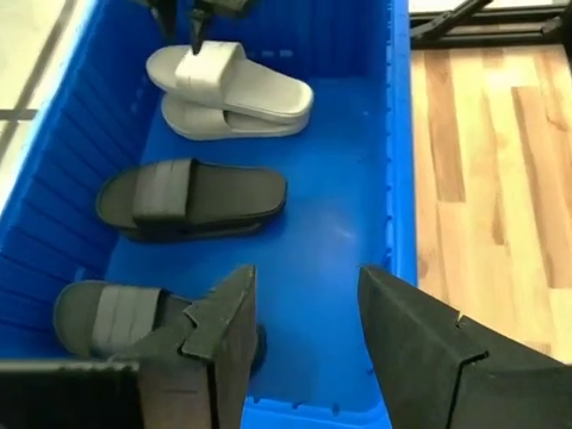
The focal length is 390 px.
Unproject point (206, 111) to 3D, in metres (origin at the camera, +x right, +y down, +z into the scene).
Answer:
(-0.129, -0.168, 0.628)

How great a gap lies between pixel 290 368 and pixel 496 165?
418 millimetres

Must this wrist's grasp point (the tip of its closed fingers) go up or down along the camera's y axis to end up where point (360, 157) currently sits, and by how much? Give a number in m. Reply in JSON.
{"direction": "up", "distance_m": 0.109}

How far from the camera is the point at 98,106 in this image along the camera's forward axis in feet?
1.794

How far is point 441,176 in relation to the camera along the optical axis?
1.900ft

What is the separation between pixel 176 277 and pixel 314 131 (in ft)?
1.046

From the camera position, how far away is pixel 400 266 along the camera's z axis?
0.337m

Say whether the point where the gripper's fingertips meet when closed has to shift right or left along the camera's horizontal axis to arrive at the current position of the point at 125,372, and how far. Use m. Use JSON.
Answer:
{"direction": "left", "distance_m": 0.023}

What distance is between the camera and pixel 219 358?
0.063 metres

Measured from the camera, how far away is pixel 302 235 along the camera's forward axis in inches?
22.38

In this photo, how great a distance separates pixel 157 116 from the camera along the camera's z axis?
697 mm

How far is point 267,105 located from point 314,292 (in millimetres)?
293

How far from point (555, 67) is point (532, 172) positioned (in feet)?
0.701

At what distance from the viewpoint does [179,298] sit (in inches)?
17.67

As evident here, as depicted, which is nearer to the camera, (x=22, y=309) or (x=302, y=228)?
(x=22, y=309)

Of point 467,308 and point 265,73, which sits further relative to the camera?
point 265,73

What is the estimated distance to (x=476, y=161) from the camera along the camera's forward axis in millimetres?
583

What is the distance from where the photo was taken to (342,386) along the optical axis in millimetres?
474

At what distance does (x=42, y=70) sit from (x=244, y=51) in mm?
2007

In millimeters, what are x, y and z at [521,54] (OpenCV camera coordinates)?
(400, -272, 658)

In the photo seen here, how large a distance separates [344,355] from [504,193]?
0.324m

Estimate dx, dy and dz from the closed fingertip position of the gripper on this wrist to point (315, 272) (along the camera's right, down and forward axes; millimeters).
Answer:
(33, 61, 433)

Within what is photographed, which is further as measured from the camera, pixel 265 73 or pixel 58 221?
pixel 265 73

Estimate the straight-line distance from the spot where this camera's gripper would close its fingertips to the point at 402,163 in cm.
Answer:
29.4

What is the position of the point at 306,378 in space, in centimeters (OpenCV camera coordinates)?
(2.6, 20.6, 48.3)

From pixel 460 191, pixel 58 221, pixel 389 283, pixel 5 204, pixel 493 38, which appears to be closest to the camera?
pixel 389 283

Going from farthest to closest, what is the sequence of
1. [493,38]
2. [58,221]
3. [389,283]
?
[493,38], [58,221], [389,283]
